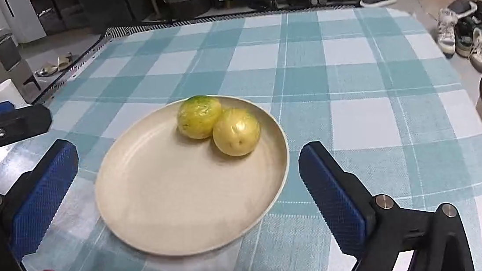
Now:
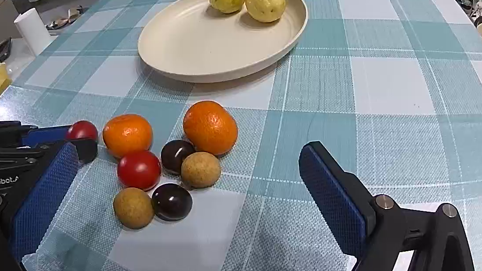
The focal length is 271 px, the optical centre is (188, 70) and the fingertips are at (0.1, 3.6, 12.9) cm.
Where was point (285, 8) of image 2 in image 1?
[260, 135]
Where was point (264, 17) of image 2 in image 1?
[233, 151]
